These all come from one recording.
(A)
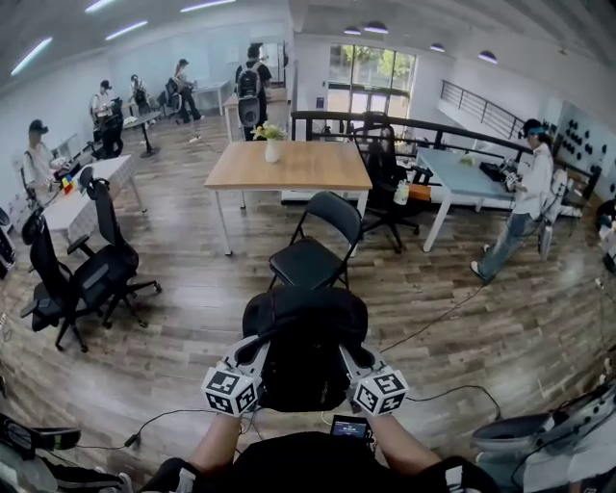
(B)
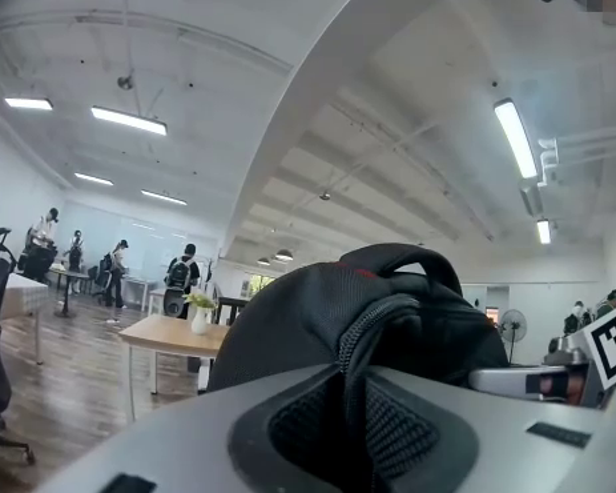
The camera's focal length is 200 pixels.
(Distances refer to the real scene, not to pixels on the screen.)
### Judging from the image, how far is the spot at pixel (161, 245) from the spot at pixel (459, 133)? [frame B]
779 cm

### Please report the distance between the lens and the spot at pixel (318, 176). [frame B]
461 cm

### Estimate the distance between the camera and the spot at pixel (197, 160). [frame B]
457 cm

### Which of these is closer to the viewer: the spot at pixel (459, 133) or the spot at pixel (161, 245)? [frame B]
The spot at pixel (459, 133)

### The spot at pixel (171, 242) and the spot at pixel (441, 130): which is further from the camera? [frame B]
The spot at pixel (171, 242)

